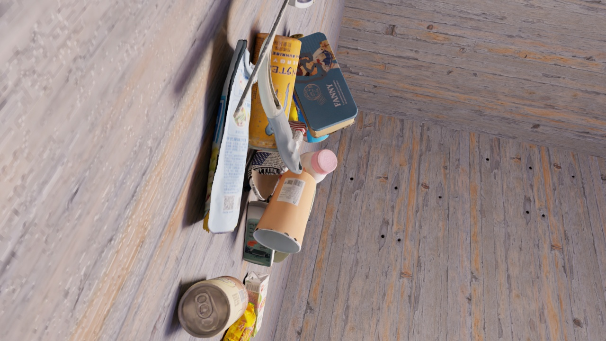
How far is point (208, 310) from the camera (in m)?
0.468
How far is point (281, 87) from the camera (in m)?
0.539
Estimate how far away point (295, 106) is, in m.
0.831
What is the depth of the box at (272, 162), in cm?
70.7
